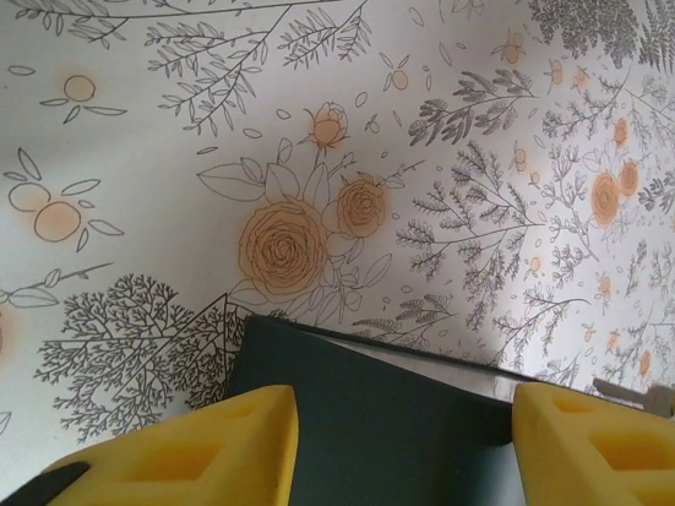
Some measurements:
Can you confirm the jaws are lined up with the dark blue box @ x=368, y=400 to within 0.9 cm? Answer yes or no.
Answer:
no
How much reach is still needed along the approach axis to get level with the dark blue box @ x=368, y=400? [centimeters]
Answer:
2.0
